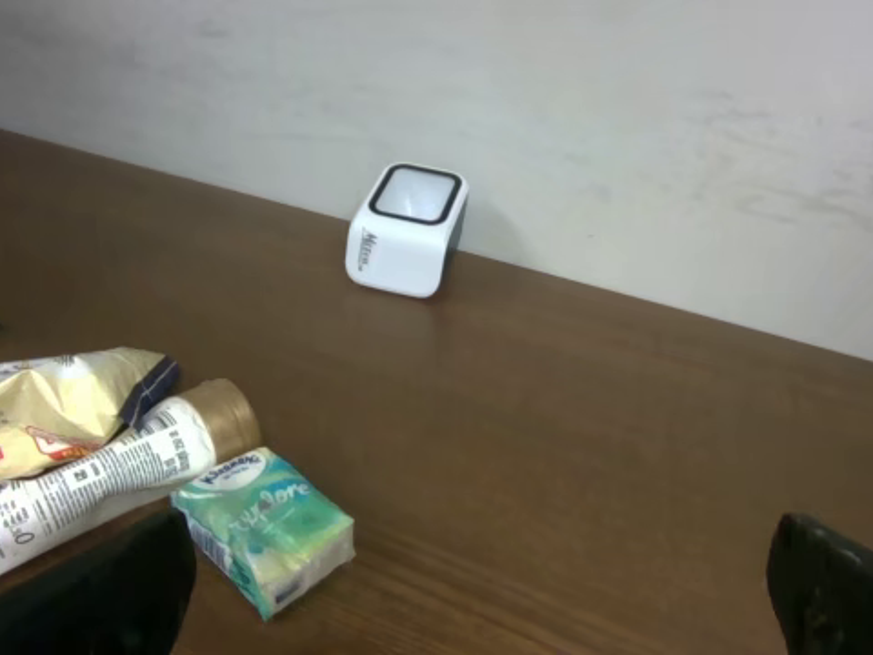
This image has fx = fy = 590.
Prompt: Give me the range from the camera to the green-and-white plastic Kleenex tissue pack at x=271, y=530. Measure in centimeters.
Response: about 26.4 centimeters

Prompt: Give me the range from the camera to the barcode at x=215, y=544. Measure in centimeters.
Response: about 26.1 centimeters

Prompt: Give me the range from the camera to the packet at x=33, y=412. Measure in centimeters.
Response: about 28.6 centimeters

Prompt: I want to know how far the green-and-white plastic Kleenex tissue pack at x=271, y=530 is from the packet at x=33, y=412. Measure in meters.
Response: about 0.136 meters

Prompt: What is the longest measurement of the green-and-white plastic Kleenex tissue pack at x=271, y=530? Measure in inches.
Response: about 3.0 inches

